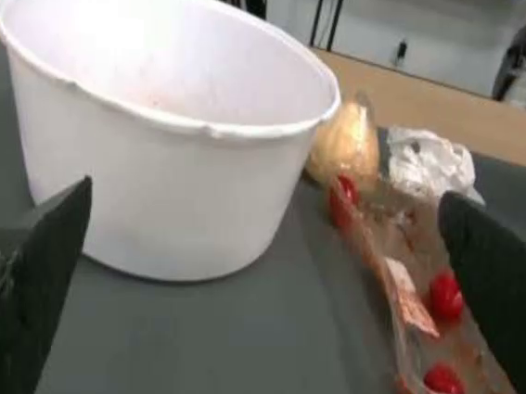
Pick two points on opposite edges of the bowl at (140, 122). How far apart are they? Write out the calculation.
True span ≈ 17.6 cm
Edges: (8, 59), (292, 195)
Span in the image = √((292 − 8)² + (195 − 59)²) = 315 px
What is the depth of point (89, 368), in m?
0.222
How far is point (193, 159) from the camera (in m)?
0.227
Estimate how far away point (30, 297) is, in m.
0.093
